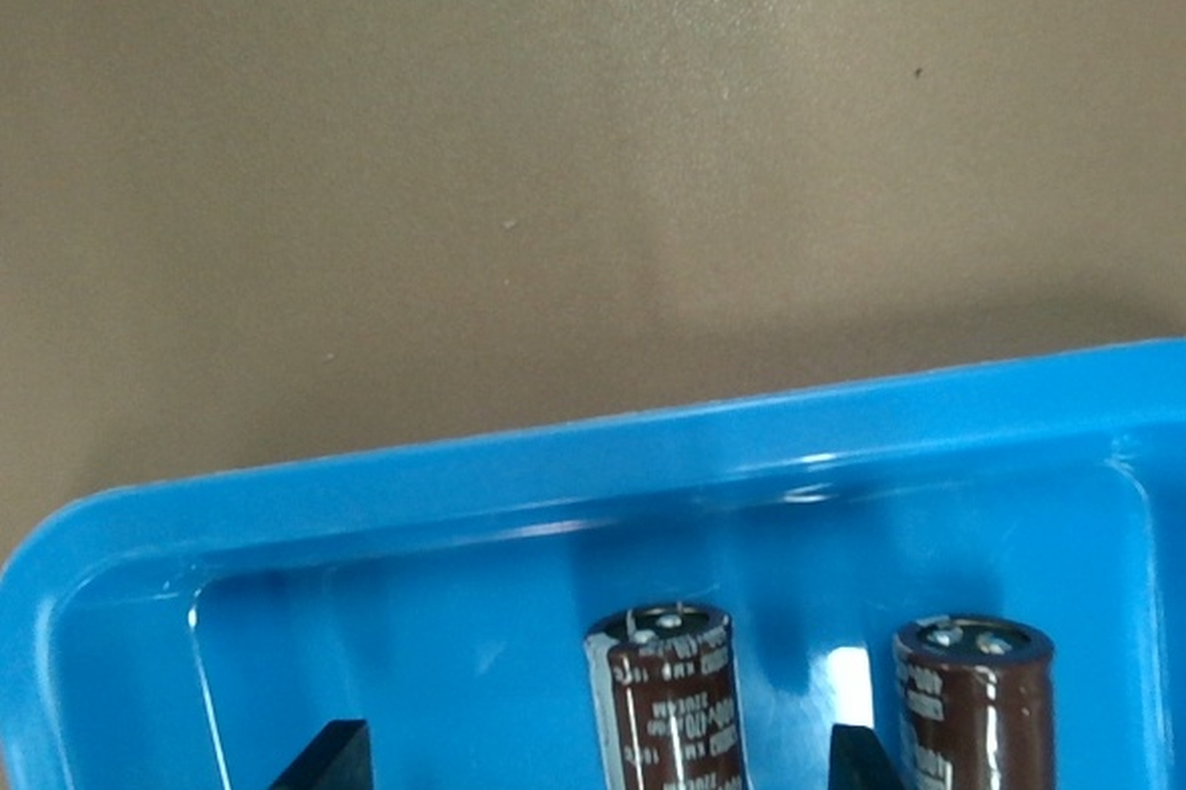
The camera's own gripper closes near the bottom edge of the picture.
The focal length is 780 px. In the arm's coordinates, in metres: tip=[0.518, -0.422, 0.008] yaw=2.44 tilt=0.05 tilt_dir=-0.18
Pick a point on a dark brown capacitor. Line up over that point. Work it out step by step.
Dark brown capacitor: pixel (975, 694)
Where the gripper would land: (600, 765)
Offset right in the image: about 0.072 m
Offset up in the image: about 0.022 m
Image right, in the arm's axes = (cos(yaw), sin(yaw)) = (cos(2.44), sin(2.44)) = (-0.764, 0.645)
Image up, in the arm's axes = (-sin(yaw), cos(yaw)) = (-0.645, -0.764)
Move = offset right * image right + offset up * image up = 0.072 * (-0.764, 0.645) + 0.022 * (-0.645, -0.764) = (-0.069, 0.030) m
Goal = tip + move = (0.518, -0.422) + (-0.069, 0.030) = (0.449, -0.392) m
Distance to move = sqrt((-0.069)^2 + 0.030^2) = 0.075 m
Lined up already (within 0.02 m)? 0.075 >= 0.02, so no
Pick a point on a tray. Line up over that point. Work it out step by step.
Tray: pixel (1092, 497)
Where the gripper would land: (600, 765)
Offset right in the image: about 0.105 m
Offset up in the image: about 0.054 m
Image right, in the arm's axes = (cos(yaw), sin(yaw)) = (cos(2.44), sin(2.44)) = (-0.764, 0.645)
Image up, in the arm's axes = (-sin(yaw), cos(yaw)) = (-0.645, -0.764)
Move = offset right * image right + offset up * image up = 0.105 * (-0.764, 0.645) + 0.054 * (-0.645, -0.764) = (-0.115, 0.026) m
Goal = tip + move = (0.518, -0.422) + (-0.115, 0.026) = (0.403, -0.396) m
Distance to move = sqrt((-0.115)^2 + 0.026^2) = 0.118 m
Lined up already (within 0.02 m)? 0.118 >= 0.02, so no
